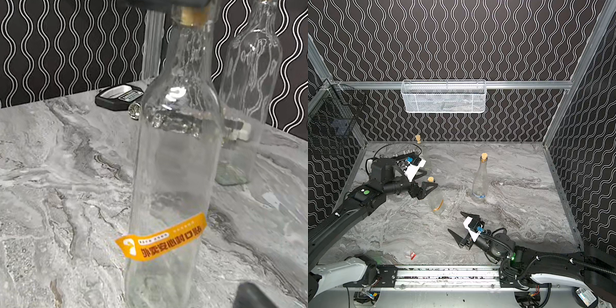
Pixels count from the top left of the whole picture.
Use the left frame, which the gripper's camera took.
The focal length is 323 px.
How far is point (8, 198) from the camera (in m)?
0.422
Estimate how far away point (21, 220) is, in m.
0.391
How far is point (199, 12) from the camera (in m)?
0.185
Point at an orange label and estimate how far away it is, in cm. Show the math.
Pixel: (161, 237)
Edge pixels: (122, 252), (205, 228)
Size in pixels = √((205 - 122)² + (252 - 228)²) = 86 px
True size ≈ 6.4 cm
Depth = focal length × true size / size in pixels = 323 × 6.4 / 86 = 24.0 cm
